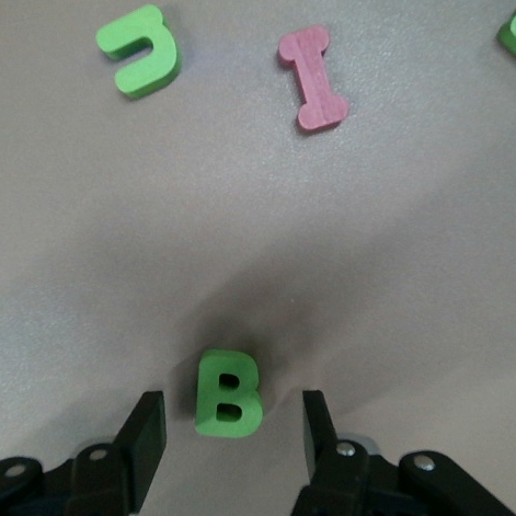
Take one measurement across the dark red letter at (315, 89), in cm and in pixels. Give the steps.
True size ≈ 3.3 cm
Opposite edges: (299, 29), (326, 127)
Size in pixels = √((326 - 299)² + (127 - 29)²) = 102 px
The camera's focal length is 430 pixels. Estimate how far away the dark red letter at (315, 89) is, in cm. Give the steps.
Depth = focal length · true size / size in pixels = 430 · 3.3 / 102 = 13.9 cm
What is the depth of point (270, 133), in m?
0.150
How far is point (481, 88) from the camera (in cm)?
14.7
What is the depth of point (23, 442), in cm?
16.6
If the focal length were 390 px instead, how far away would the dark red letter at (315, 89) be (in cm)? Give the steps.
Depth = focal length · true size / size in pixels = 390 · 3.3 / 102 = 12.6 cm
